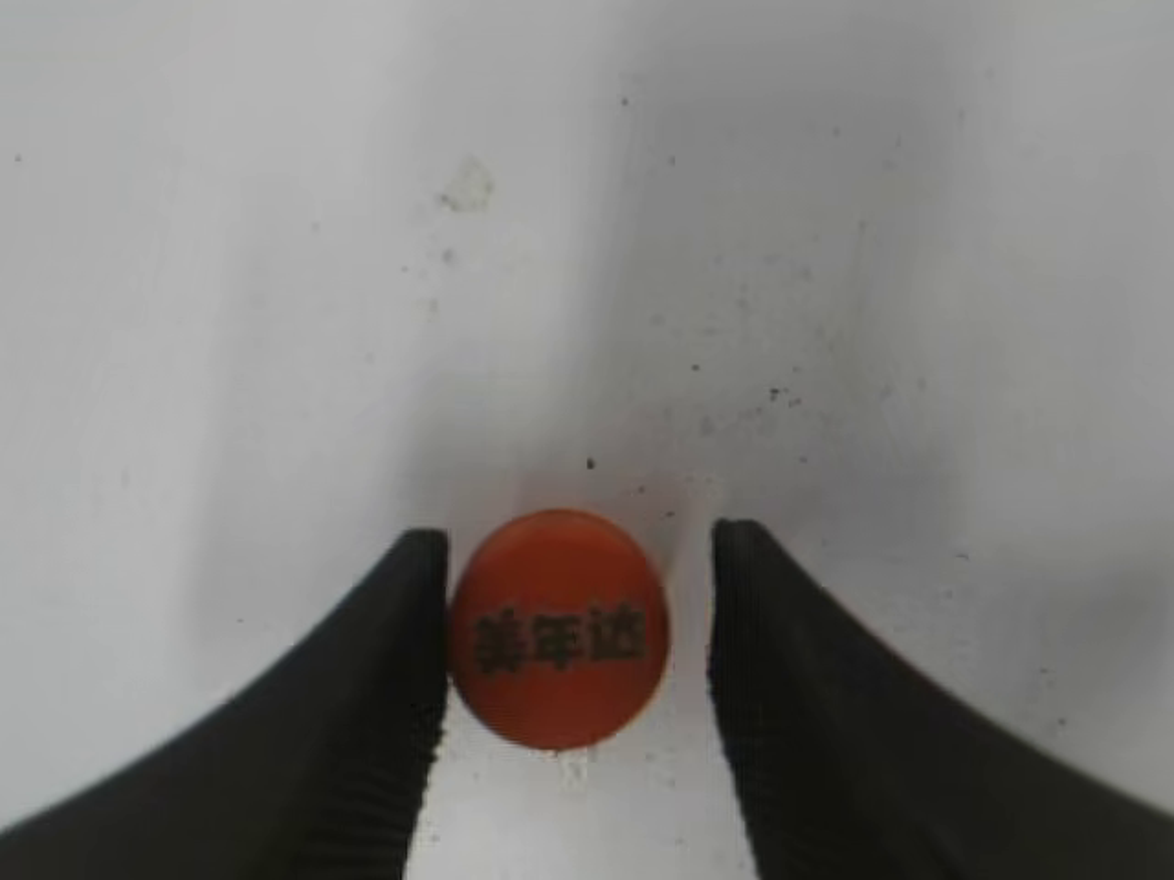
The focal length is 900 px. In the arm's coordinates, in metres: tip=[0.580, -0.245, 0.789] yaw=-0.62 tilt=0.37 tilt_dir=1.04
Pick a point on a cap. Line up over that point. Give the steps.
Cap: pixel (560, 629)
Going straight down, the gripper lands at: (582, 595)
Error right in the image ≈ -0.002 m
Error up in the image ≈ 0.000 m
Image right, in the arm's axes = (cos(yaw), sin(yaw)) = (cos(-0.62), sin(-0.62)) = (0.814, -0.581)
Image up, in the arm's axes = (-sin(yaw), cos(yaw)) = (0.581, 0.814)
Move = error right · image right + error up · image up = -0.002 · (0.814, -0.581) + 0.000 · (0.581, 0.814) = (-0.002, 0.001) m
New position = tip + move = (0.580, -0.245) + (-0.002, 0.001) = (0.578, -0.244) m
Distance to move = √((-0.002)² + 0.001²) = 0.002 m
Already lined up (within 0.02 m)? 0.002 < 0.02, so yes
